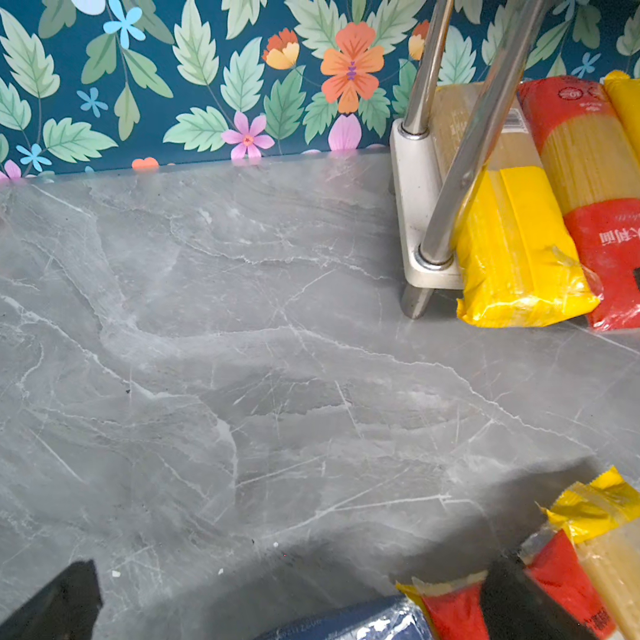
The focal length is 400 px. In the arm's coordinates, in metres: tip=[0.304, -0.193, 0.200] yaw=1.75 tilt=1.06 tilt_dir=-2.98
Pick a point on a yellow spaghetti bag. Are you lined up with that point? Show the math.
Yellow spaghetti bag: at (515, 249)
Where the gripper would land if lowered straight down: (290, 616)
Gap right in the picture ≈ 0.154 m
Gap up in the picture ≈ 0.198 m
Picture right, in the arm's axes = (cos(yaw), sin(yaw)) = (cos(1.75), sin(1.75)) = (-0.178, 0.984)
Picture up, in the arm's axes = (-sin(yaw), cos(yaw)) = (-0.984, -0.178)
Move = gap right × picture right + gap up × picture up = 0.154 × (-0.178, 0.984) + 0.198 × (-0.984, -0.178) = (-0.222, 0.116) m
New position = tip + move = (0.304, -0.193) + (-0.222, 0.116) = (0.082, -0.077) m
Length of the move = √((-0.222)² + 0.116²) = 0.250 m
Lined up (within 0.02 m)? 0.250 ≥ 0.02, so no
